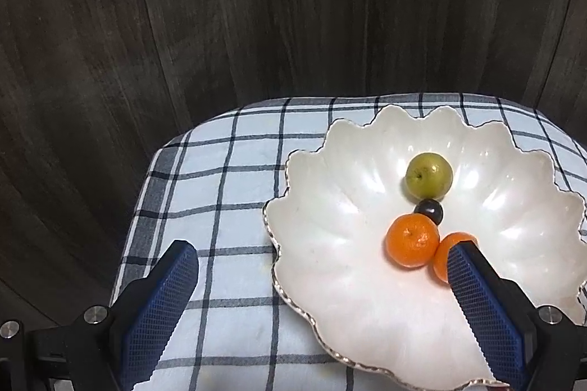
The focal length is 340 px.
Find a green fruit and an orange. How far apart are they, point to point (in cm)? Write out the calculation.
Green fruit: pixel (427, 180), depth ~ 31.6 cm
Orange: pixel (412, 238), depth ~ 27.1 cm
Offset in the image plane ~ 5.2 cm
Depth offset = 31.6 - 27.1 = 4.5 cm
Distance = sqrt(offset in the image plane**2 + depth offset**2) = sqrt(5.2**2 + 4.5**2) = 6.9 cm
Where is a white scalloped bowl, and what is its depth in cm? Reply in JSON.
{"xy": [390, 319], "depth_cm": 25.2}
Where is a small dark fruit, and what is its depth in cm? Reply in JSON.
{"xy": [431, 208], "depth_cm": 30.5}
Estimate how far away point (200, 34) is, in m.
0.45
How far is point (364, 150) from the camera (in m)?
0.35
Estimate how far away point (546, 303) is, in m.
0.22
